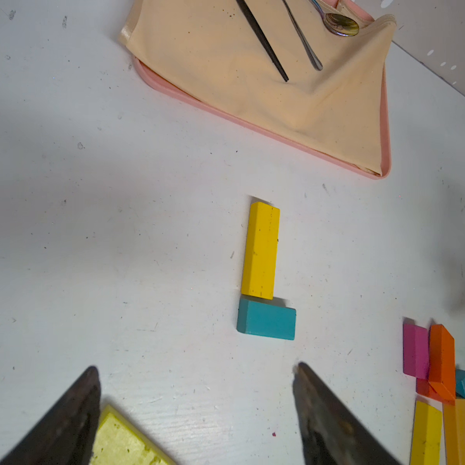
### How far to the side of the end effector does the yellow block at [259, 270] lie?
6.4 centimetres to the right, more or less.

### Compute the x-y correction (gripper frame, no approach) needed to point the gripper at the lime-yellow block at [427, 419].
It's 28.8 centimetres to the right and 25.5 centimetres down in the gripper's frame.

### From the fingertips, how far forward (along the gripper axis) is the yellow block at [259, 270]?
The yellow block at [259, 270]: 14.9 centimetres.

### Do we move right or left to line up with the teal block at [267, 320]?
The answer is right.

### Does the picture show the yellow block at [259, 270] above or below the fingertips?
In the picture, the yellow block at [259, 270] is above the fingertips.

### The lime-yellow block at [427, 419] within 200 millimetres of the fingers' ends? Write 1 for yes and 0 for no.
0

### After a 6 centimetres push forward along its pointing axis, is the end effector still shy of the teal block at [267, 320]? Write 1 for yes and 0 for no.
1

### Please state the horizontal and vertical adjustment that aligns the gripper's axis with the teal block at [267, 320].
To line the gripper up with the teal block at [267, 320] in its own frame, it should move 7.0 centimetres to the right and 9.9 centimetres down.

